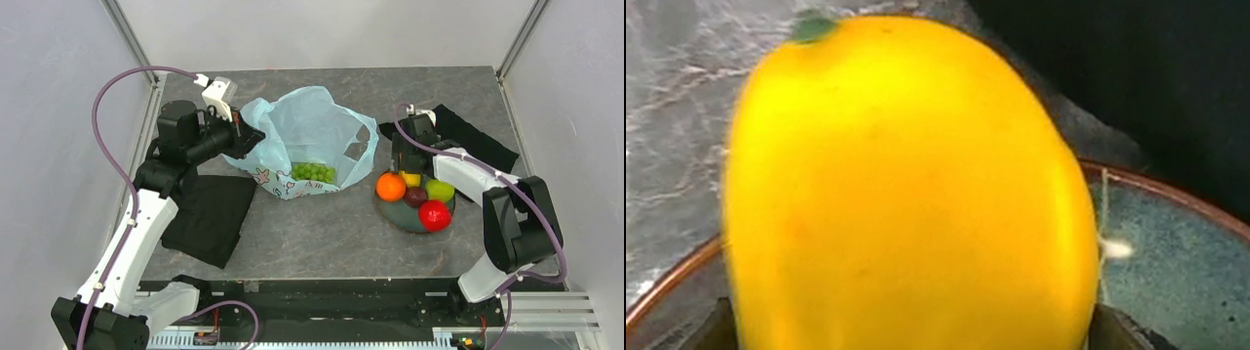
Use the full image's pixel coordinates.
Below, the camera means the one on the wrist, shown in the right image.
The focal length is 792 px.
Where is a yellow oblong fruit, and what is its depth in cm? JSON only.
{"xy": [907, 276], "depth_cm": 12.5}
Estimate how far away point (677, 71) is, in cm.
18.4
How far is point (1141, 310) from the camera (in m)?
0.185
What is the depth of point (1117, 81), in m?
0.167
